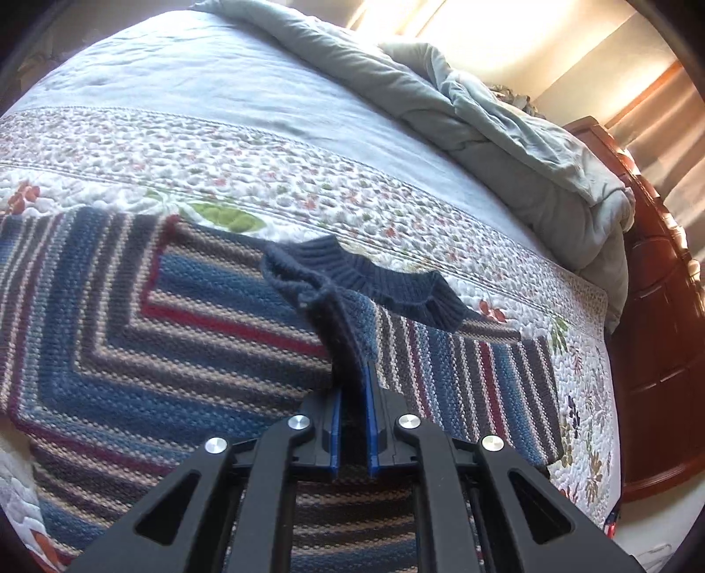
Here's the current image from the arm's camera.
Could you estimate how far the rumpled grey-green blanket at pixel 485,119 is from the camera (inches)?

roughly 18.5 inches

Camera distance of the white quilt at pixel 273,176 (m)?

roughly 0.278 meters

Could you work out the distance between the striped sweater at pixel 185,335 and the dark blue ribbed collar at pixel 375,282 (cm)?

roughly 17.5 centimeters

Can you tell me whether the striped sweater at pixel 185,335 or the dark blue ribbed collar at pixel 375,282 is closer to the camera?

the striped sweater

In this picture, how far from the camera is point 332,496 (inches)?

roughly 5.7 inches

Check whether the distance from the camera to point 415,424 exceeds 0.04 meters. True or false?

true

